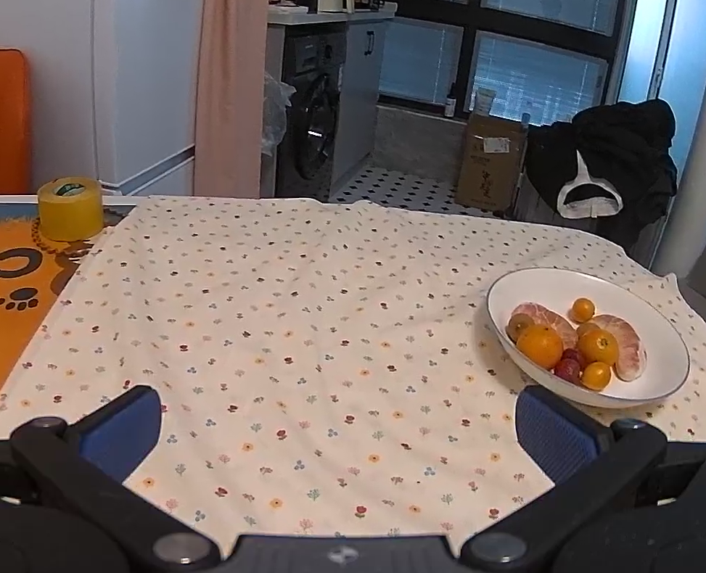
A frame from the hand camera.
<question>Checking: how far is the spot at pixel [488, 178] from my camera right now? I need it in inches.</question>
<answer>About 103.7 in.</answer>
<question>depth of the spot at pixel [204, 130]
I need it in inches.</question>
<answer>About 52.0 in.</answer>
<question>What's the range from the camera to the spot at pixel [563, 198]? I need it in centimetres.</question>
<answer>About 134.0 cm.</answer>
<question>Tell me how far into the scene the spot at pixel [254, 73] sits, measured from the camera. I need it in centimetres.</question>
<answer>About 137.3 cm.</answer>
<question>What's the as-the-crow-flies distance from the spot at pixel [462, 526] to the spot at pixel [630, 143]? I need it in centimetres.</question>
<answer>About 126.6 cm.</answer>
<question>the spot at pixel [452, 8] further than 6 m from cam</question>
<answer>No.</answer>
